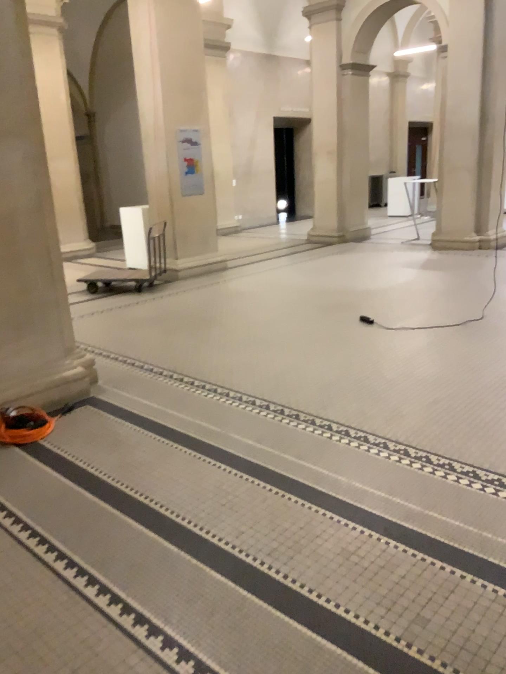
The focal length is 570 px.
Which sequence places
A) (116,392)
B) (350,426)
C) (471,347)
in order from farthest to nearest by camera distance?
(471,347)
(116,392)
(350,426)

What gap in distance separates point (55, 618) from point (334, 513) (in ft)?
4.00

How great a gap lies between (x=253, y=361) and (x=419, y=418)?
1.54 meters

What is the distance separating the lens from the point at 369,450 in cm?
311

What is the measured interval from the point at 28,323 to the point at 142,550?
6.62 ft

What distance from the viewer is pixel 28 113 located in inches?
141

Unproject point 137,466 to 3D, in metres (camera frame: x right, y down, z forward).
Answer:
(-0.62, 0.74, 3.07)

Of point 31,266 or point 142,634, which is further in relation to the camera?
point 31,266

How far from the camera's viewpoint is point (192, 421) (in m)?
3.59

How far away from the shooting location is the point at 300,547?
7.67 feet

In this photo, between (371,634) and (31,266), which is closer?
(371,634)

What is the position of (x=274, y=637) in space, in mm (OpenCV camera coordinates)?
(75, 1034, 1902)

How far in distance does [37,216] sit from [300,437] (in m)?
2.25

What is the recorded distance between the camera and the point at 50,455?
3238 millimetres

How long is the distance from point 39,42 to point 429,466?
4.33 meters

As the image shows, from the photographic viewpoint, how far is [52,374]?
3.91 meters

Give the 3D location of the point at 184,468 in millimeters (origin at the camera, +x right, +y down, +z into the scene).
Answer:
(-360, 743, 3020)

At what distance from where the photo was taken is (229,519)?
2.56 m

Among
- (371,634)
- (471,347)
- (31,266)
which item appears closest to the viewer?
(371,634)

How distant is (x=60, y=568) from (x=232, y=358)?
2550 millimetres

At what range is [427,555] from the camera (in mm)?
2260

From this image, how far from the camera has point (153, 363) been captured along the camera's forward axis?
463 cm

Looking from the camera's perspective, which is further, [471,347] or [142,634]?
[471,347]
